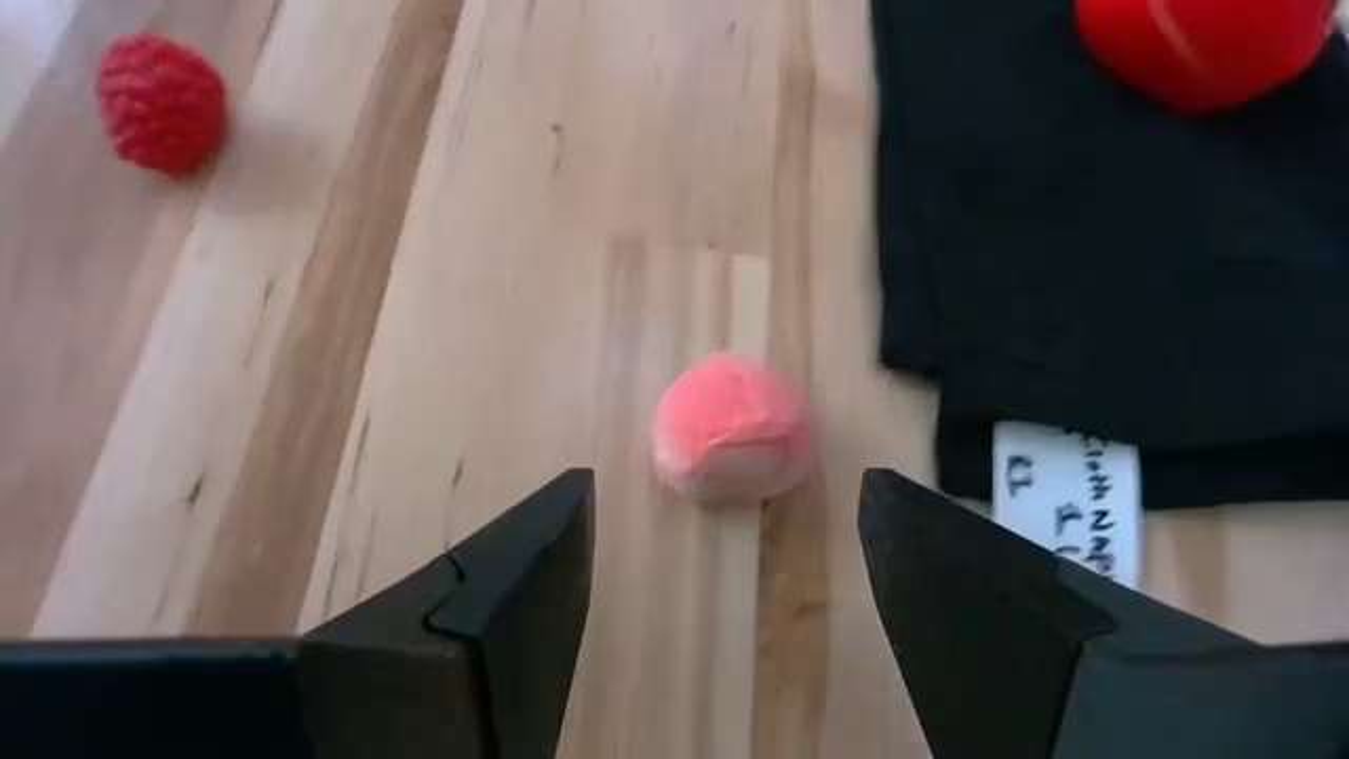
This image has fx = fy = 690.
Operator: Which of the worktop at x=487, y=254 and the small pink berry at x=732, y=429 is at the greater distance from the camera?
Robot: the worktop
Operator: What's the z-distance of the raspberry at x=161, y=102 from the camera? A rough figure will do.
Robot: around 14 centimeters
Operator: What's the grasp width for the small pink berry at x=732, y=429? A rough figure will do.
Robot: around 3 centimeters
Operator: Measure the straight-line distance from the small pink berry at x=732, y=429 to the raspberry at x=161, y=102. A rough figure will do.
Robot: around 14 centimeters
